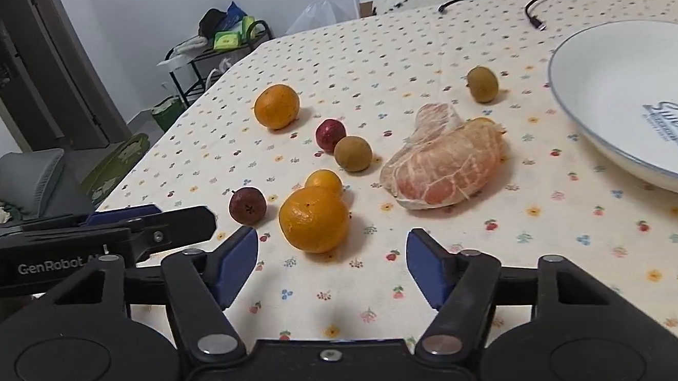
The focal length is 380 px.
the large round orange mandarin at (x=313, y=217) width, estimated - 4.0 cm.
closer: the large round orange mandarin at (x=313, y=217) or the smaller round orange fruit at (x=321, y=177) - The large round orange mandarin.
